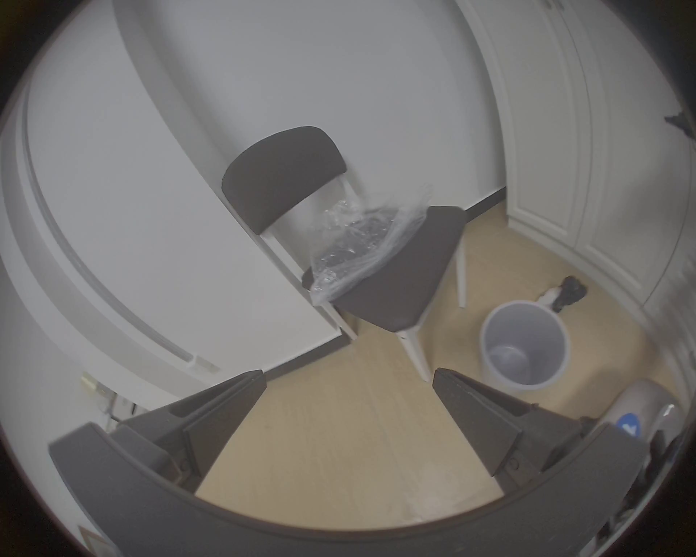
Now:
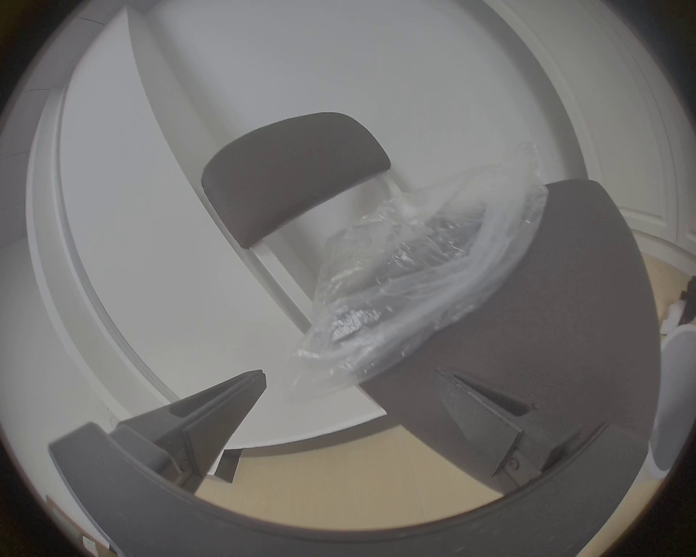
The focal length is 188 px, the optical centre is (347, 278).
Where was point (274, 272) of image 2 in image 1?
[274, 247]
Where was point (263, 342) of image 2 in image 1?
[263, 289]
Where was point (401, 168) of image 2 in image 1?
[354, 163]
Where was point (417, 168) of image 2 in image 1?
[366, 164]
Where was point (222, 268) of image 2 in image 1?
[238, 245]
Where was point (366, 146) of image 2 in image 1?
[330, 156]
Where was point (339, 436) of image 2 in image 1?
[309, 352]
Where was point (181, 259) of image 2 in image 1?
[204, 240]
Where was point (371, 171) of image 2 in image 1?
[333, 175]
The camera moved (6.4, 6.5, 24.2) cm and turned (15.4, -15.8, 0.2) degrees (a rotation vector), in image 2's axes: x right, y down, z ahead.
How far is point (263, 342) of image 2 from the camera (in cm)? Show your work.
Same point in image 1: (263, 289)
Lens distortion: too large to triangulate
Depth ≈ 35.0 cm
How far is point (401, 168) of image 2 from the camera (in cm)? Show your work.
Same point in image 1: (354, 163)
Lens distortion: too large to triangulate
Depth ≈ 50.6 cm
